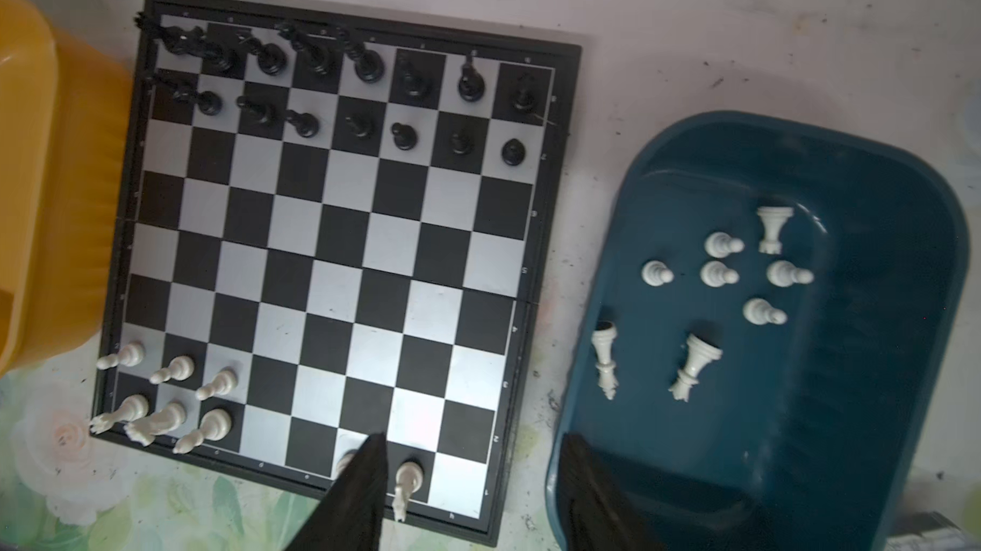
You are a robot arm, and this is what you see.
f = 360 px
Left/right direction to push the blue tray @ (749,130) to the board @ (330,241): left.
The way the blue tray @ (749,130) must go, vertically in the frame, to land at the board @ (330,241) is down.
